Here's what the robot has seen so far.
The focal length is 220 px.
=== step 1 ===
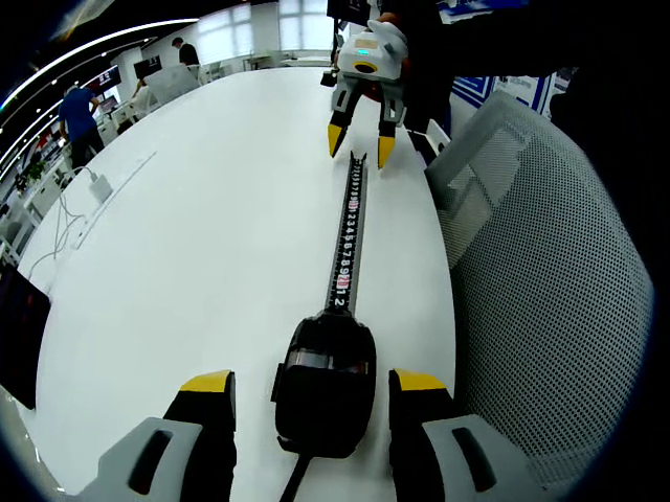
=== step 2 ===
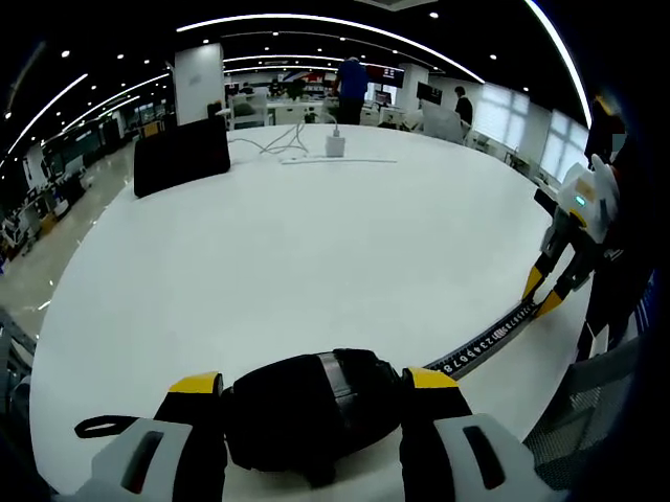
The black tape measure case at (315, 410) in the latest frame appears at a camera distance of 2.3 inches.
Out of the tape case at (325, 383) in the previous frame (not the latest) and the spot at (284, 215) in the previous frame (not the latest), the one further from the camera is the spot at (284, 215) in the previous frame (not the latest).
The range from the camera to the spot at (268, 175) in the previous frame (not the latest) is 11.5 inches.
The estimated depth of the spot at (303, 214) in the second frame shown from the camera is 11.7 inches.
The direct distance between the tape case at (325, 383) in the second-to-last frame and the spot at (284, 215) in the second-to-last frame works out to 7.9 inches.
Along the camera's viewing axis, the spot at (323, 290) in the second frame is 8.0 inches out.
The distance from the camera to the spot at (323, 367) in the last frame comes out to 2.8 inches.
